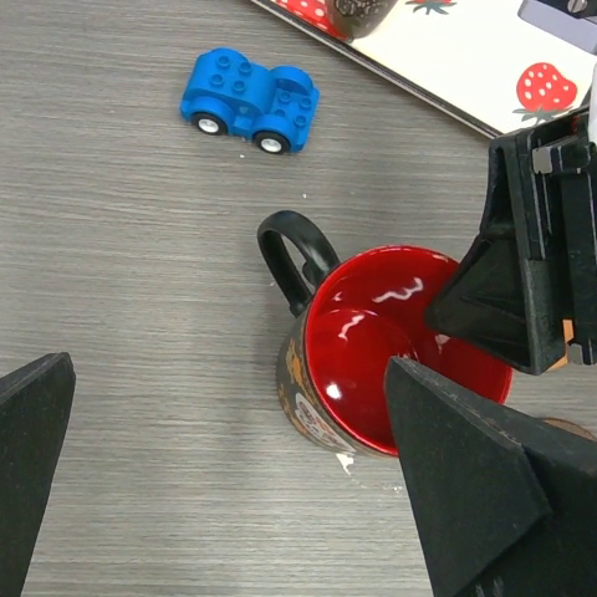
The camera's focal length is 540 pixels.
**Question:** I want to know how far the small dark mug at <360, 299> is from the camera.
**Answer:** ~0.310 meters

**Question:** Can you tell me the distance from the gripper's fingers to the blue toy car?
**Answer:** ~0.274 meters

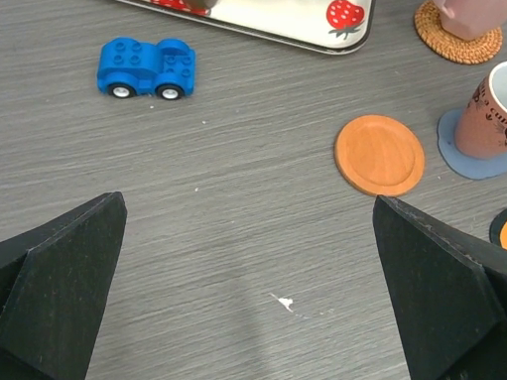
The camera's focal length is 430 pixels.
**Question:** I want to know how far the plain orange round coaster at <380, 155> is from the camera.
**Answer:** ~0.424 meters

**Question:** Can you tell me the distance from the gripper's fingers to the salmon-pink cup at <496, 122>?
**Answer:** ~0.309 meters

